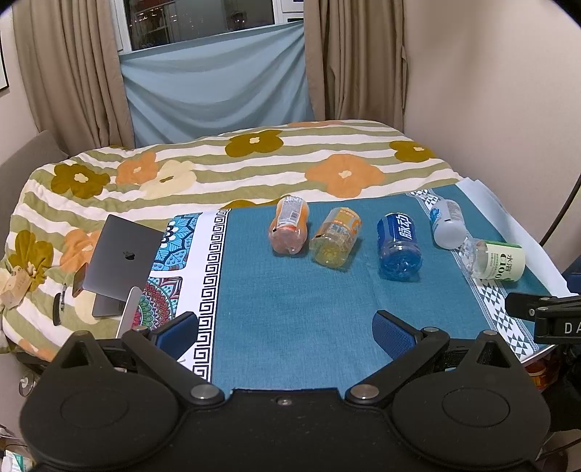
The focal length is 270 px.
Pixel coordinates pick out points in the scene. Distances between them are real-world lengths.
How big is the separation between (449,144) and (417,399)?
1381mm

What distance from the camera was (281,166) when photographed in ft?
3.313

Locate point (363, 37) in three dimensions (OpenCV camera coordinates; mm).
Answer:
(429, -1182, 1097)

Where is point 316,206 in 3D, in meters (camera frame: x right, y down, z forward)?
(0.061, -0.088, 0.523)

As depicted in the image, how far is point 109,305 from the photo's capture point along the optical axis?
0.606 meters

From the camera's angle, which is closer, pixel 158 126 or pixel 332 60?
pixel 332 60

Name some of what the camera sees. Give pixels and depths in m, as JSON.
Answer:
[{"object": "green label", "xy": [494, 260], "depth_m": 0.320}, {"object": "silver laptop", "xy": [120, 265], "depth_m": 0.622}, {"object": "flowered bedspread", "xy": [254, 163], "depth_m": 1.037}, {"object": "teal cloth", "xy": [291, 309], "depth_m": 0.366}]

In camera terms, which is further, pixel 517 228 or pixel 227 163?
pixel 227 163

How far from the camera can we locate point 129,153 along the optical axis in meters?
1.256

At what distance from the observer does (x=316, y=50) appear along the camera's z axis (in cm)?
116.9

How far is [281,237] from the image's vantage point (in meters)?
0.408

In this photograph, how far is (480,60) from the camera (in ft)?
2.164

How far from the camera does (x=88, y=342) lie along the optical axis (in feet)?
0.241

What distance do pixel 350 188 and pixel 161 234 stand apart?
643 mm

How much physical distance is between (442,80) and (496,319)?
3.921 feet

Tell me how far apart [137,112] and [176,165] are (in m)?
0.705

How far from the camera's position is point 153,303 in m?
0.383

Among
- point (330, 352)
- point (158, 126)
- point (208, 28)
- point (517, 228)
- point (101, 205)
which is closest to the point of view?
point (330, 352)
